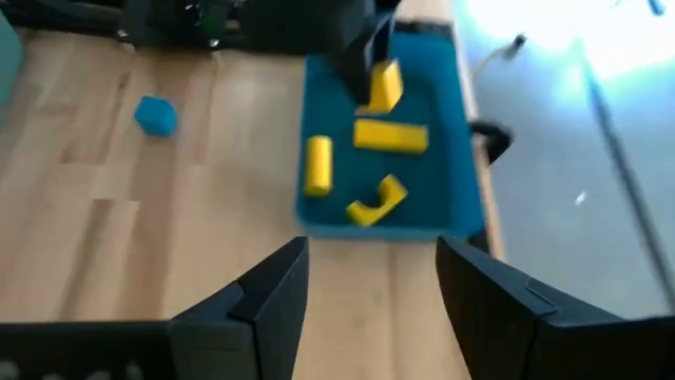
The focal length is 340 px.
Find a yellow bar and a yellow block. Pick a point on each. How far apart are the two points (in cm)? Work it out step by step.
Yellow bar: pixel (320, 144), depth: about 38.6 cm
Yellow block: pixel (366, 215), depth: about 35.9 cm
Offset across the image: about 9.3 cm
Depth offset = 38.6 - 35.9 = 2.7 cm
Straight-line distance = sqrt(offset across the image^2 + depth offset^2) = sqrt(9.3^2 + 2.7^2) = 9.7 cm
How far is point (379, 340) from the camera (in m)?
0.34
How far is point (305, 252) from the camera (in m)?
0.10
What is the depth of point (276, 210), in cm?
37.9
